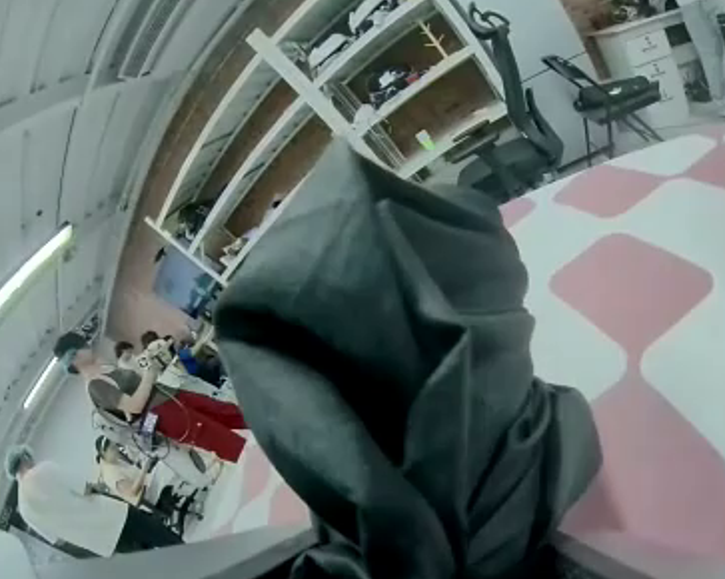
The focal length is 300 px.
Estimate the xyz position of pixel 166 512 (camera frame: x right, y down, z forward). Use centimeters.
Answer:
(-245.2, 235.6, 276.1)

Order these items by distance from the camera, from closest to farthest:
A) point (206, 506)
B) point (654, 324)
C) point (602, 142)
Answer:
point (654, 324), point (602, 142), point (206, 506)

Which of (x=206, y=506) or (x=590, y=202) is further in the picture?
(x=206, y=506)

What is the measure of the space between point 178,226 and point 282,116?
1776 millimetres

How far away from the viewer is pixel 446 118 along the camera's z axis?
2.50 meters

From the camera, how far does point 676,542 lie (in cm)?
4.6

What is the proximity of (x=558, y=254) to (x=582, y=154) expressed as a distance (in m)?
2.31

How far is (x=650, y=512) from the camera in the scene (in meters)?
0.06

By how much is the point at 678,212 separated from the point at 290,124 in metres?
2.88

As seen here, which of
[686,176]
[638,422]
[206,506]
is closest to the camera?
[638,422]

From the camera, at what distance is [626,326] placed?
0.413 ft

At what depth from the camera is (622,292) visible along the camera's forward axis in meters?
0.14

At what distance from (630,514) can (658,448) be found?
31mm

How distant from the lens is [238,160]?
323.0 centimetres

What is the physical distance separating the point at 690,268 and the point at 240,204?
388.5 centimetres

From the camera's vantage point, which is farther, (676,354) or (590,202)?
(590,202)

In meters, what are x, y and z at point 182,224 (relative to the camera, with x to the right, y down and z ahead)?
(-1.863, -0.727, 3.154)

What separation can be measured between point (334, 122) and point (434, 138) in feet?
2.52

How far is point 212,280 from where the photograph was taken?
379.7 centimetres

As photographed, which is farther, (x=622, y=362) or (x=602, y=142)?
(x=602, y=142)

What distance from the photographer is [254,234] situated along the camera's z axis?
309.0cm

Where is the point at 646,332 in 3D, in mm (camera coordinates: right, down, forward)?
(145, 14, 114)

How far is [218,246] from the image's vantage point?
366.9 cm
